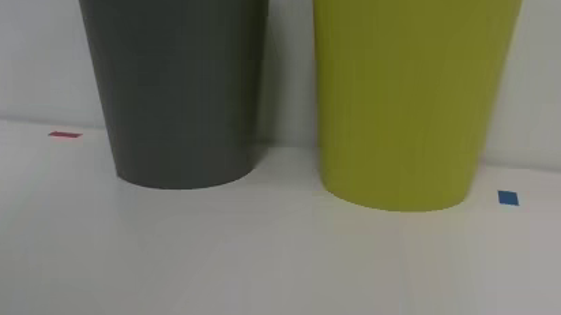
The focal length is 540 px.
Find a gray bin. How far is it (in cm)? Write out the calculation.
Position in the image: (176, 63)
Edges: (92, 63), (263, 67)
Span in pixels = sqrt((263 - 92)**2 + (67 - 63)**2) = 171 px
True span ~ 16.9 cm
Depth = focal length * true span / span in pixels = 540 * 16.9 / 171 = 53.4 cm
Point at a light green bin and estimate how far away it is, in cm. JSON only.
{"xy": [414, 72], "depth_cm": 45.1}
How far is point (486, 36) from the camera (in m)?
0.442
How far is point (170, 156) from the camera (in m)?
0.537
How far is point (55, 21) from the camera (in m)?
0.693
